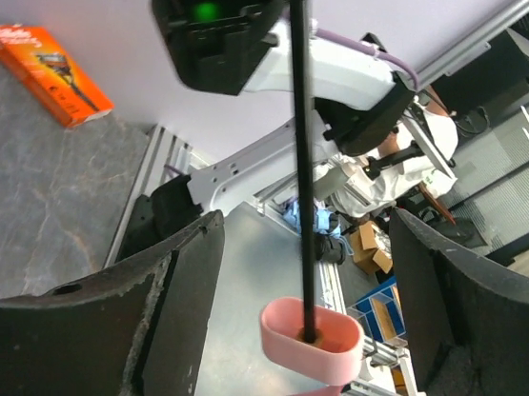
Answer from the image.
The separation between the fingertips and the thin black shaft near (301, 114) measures 4.1 centimeters.
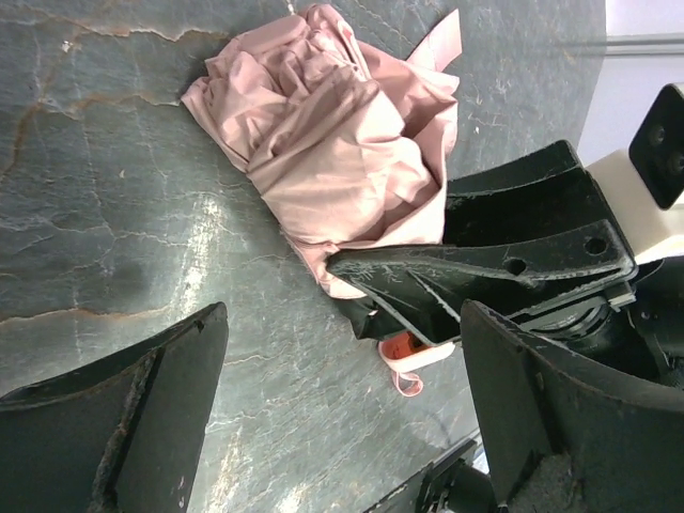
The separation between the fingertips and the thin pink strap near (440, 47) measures 20.9 centimeters.
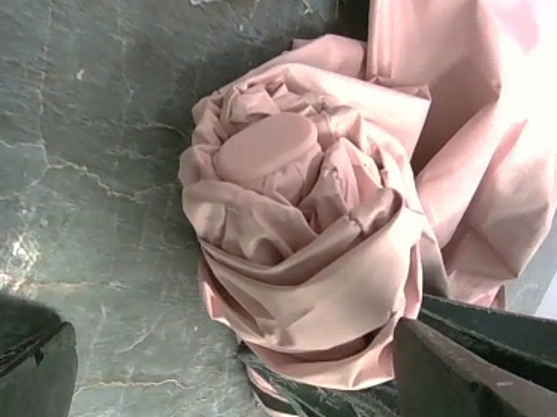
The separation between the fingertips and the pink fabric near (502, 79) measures 10.2 centimeters.
